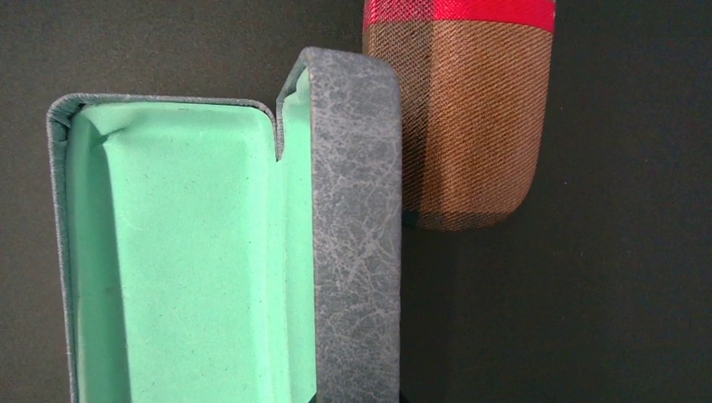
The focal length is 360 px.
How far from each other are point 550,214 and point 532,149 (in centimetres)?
5.2

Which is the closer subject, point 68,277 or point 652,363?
point 68,277

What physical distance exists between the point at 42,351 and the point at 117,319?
44 mm

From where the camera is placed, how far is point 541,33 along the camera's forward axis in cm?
11.3

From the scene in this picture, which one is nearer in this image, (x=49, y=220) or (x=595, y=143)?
(x=49, y=220)

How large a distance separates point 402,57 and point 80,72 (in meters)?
0.116

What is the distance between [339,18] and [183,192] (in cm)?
8.8

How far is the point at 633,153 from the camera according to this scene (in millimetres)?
162

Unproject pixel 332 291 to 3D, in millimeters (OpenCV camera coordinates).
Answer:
(-3, 15, 62)

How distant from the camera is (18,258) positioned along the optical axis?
0.133 m

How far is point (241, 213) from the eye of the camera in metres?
0.130

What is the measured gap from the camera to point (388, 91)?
0.063 metres

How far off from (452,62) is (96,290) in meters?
0.135

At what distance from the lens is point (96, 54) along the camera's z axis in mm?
131

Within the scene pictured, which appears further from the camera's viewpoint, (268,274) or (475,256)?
(475,256)

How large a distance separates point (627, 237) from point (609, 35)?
0.295 ft

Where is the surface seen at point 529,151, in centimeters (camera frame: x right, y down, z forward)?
(5.9, -1.7, 12.0)

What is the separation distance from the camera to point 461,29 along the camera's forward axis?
0.107m

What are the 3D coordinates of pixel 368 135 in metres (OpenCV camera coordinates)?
(0.003, -0.011, 0.062)

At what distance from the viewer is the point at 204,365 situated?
129 millimetres

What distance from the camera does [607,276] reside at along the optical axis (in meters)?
0.165
